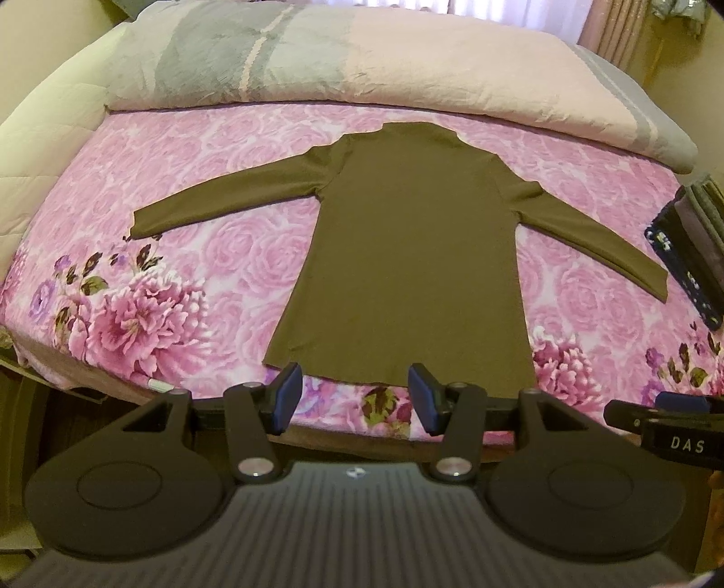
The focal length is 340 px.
[INFO] the shirt at (407, 253) depth (from camera): 54.3 centimetres
[INFO] the thick wrinkled duvet at (362, 59) depth estimate: 72.1 centimetres
[INFO] line length point (440, 24) to the shirt at (407, 253): 90.9 centimetres
[INFO] dist point (132, 201) to the thick wrinkled duvet at (362, 59): 65.4 centimetres
[INFO] point (447, 485) distance to camera: 5.5 centimetres
[INFO] 3D dist point (196, 531) to point (249, 263): 53.1 centimetres
